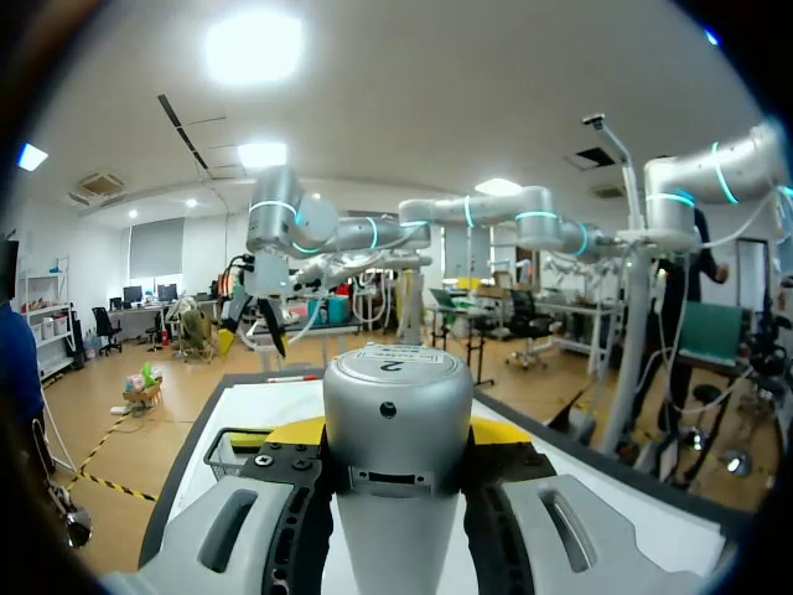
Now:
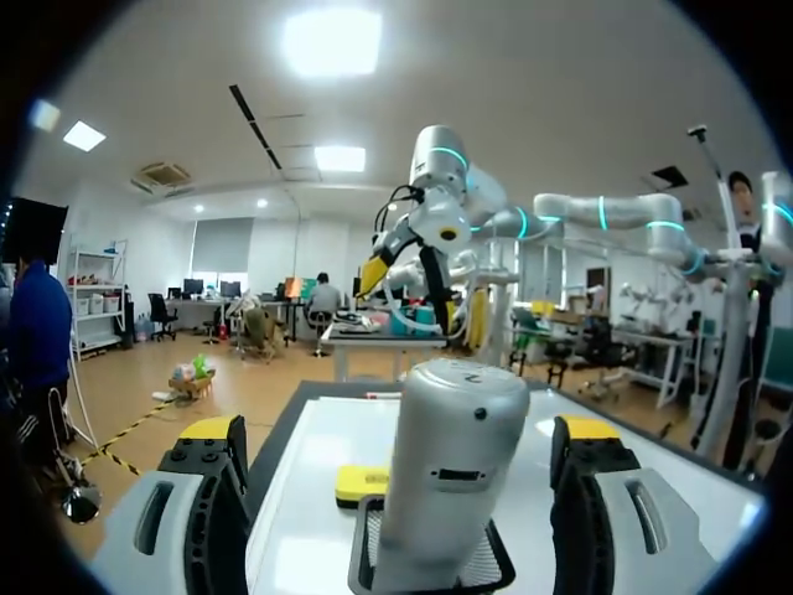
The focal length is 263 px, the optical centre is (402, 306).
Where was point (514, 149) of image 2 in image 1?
[431, 136]
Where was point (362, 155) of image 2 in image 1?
[283, 150]
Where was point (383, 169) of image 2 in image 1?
[303, 162]
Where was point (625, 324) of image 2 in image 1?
[549, 296]
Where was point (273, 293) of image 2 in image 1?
[207, 291]
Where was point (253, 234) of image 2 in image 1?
[185, 234]
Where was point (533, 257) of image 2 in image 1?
[457, 235]
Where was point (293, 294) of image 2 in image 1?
[226, 291]
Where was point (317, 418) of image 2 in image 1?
[231, 400]
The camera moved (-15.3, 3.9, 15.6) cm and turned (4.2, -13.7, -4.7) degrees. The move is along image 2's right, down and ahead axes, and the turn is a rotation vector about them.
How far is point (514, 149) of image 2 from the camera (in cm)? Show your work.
In image 1: (431, 136)
Lens distortion: too large to triangulate
Depth ≈ 229.4 cm
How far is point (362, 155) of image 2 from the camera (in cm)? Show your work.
In image 1: (283, 150)
Lens distortion: too large to triangulate
Depth ≈ 274.7 cm
